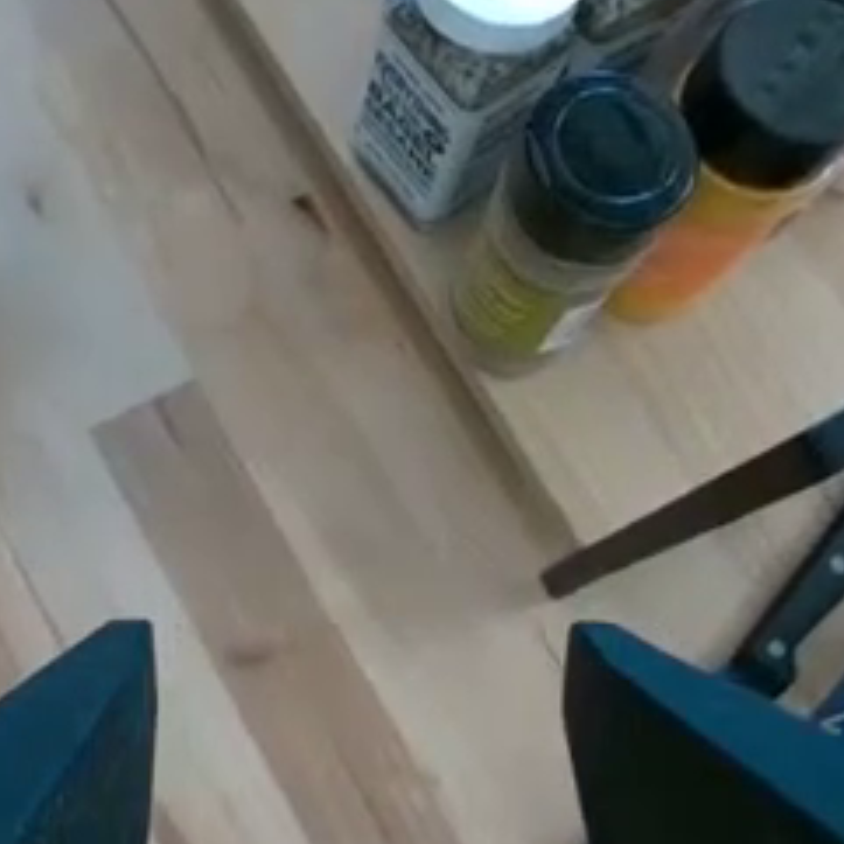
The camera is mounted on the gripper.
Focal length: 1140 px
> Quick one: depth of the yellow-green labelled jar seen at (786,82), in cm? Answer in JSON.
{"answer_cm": 27.8}
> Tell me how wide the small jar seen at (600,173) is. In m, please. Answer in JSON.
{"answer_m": 0.040}
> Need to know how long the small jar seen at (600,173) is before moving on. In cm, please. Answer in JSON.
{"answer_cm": 9.0}
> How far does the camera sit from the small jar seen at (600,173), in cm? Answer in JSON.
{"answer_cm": 27.5}
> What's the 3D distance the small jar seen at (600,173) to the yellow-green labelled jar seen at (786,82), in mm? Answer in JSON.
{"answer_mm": 53}
